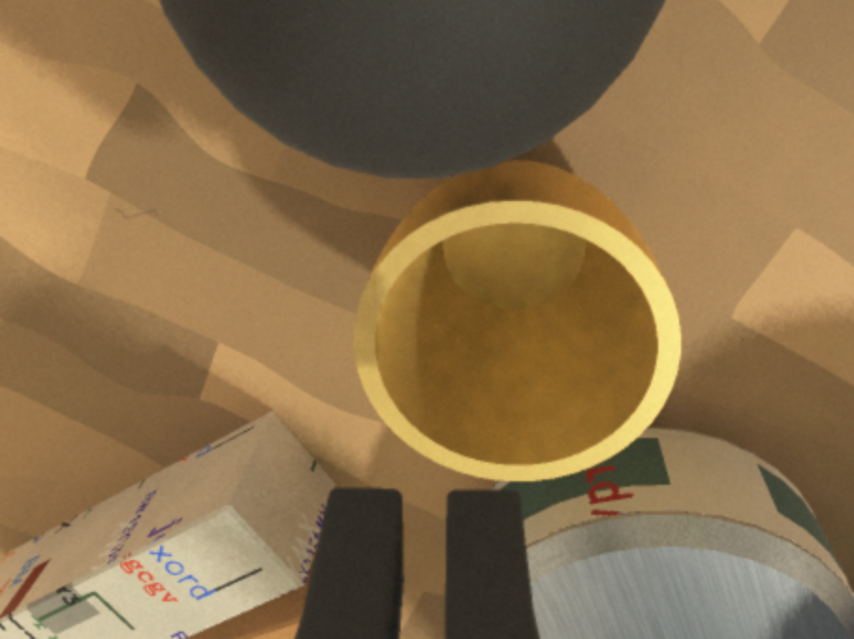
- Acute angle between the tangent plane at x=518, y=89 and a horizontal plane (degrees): 37 deg
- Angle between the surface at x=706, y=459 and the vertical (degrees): 0 deg
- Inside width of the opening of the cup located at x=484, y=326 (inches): 1.7 inches
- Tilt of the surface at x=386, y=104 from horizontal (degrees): 36 deg
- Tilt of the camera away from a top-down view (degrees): 30 deg
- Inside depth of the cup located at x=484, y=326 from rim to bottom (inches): 1.6 inches
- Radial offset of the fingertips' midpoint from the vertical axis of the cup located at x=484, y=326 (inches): 0.6 inches
